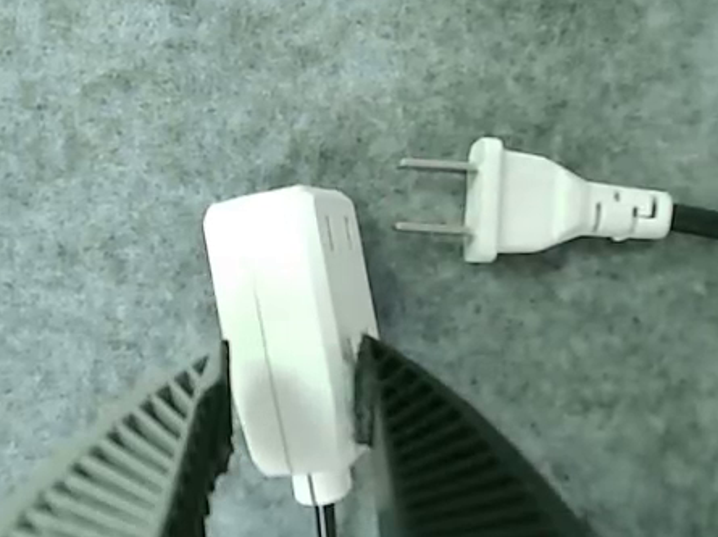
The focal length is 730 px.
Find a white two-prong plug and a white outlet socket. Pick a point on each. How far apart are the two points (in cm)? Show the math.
White two-prong plug: pixel (525, 200), depth ≈ 13.9 cm
White outlet socket: pixel (286, 292), depth ≈ 12.6 cm
Difference in the image plane ≈ 4.8 cm
Depth difference = 13.9 - 12.6 = 1.3 cm
Straight-line distance = sqrt(difference in the image plane^2 + depth difference^2) = sqrt(4.8^2 + 1.3^2) = 5.0 cm
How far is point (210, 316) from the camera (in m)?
0.15
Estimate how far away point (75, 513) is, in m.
0.09
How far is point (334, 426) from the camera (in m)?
0.13
